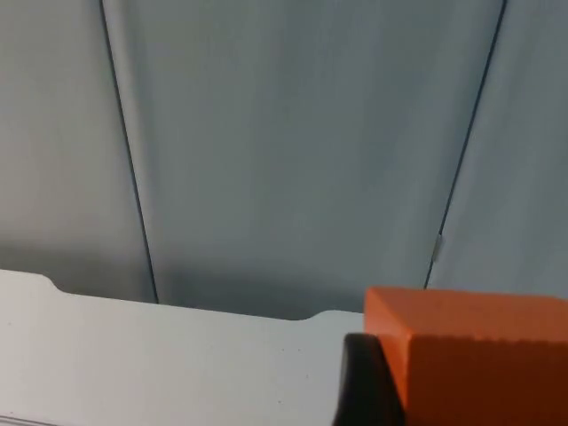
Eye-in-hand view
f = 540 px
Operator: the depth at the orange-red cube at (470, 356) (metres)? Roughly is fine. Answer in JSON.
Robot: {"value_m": 0.09}
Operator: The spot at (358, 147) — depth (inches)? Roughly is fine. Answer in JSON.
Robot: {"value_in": 25}
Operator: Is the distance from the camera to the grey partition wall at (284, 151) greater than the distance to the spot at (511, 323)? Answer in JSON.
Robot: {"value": true}
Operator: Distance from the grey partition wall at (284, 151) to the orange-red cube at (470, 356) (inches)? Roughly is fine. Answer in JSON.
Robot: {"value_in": 22}
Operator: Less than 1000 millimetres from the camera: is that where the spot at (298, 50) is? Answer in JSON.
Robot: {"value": true}
